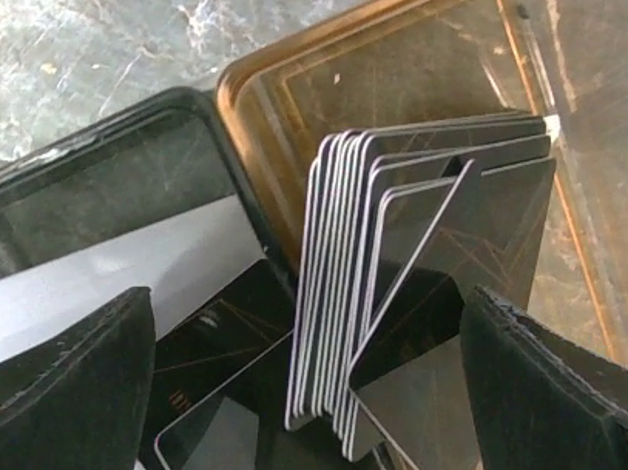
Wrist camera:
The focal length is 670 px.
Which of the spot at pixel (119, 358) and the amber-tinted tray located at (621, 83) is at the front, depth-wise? The spot at pixel (119, 358)
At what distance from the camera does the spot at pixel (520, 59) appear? Approximately 17.4 centimeters
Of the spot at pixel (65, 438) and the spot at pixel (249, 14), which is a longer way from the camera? The spot at pixel (249, 14)
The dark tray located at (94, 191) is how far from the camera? Approximately 17.3 centimeters
